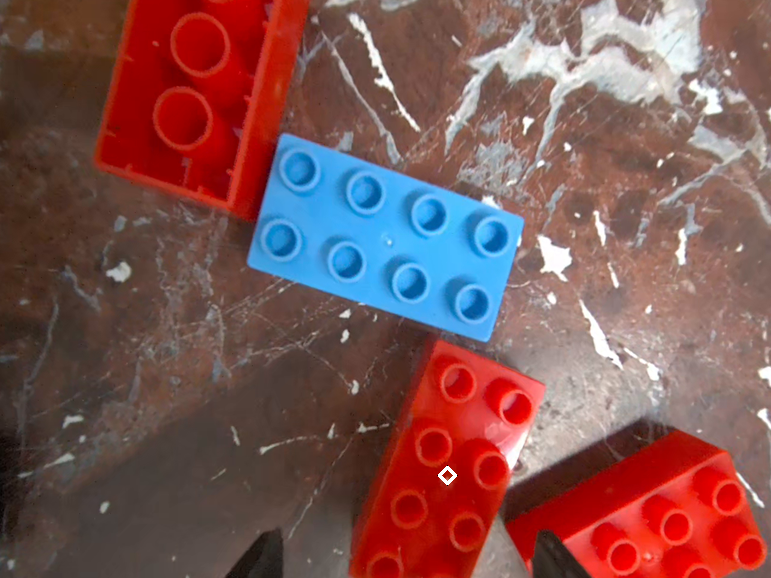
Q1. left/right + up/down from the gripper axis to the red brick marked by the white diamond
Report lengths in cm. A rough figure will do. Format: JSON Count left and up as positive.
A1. {"left_cm": -1, "up_cm": 1}

